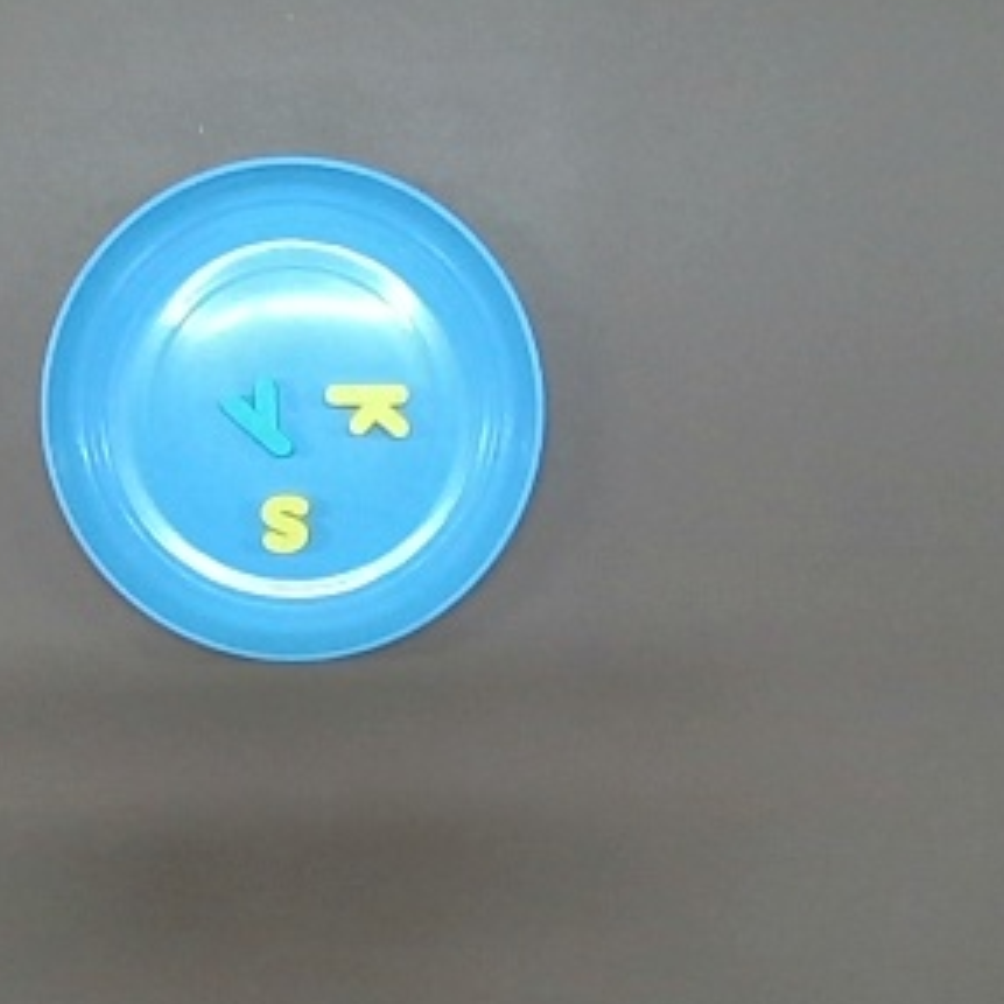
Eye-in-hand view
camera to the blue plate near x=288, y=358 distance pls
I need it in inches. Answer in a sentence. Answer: The estimated depth of the blue plate near x=288, y=358 from the camera is 21.5 in.
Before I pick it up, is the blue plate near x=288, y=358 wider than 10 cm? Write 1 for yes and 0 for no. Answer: 1
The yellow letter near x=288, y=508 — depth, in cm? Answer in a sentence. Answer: Seen from the camera, the yellow letter near x=288, y=508 lies at a depth of 55.1 cm.
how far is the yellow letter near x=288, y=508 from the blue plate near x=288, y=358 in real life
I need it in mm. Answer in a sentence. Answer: The direct distance between the blue plate near x=288, y=358 and the yellow letter near x=288, y=508 works out to 61 mm.
